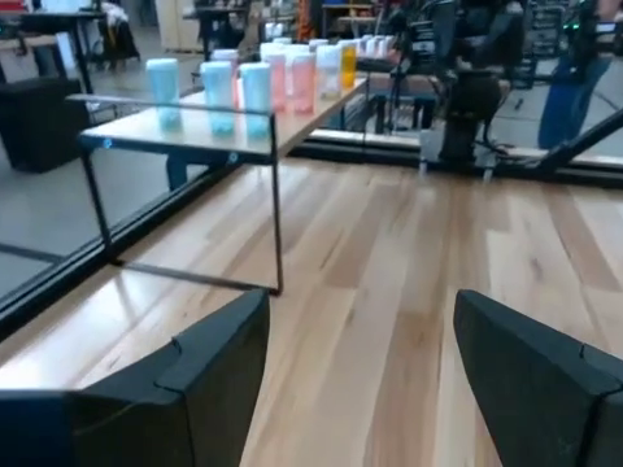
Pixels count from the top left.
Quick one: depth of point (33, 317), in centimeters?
Roughly 38.8 cm.
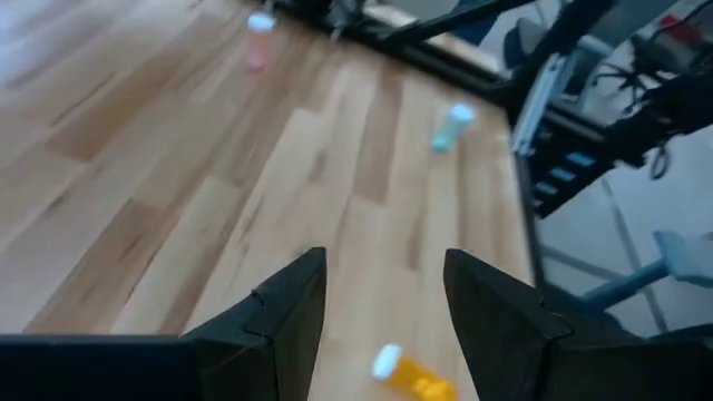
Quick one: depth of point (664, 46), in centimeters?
Roughly 277.2 cm.
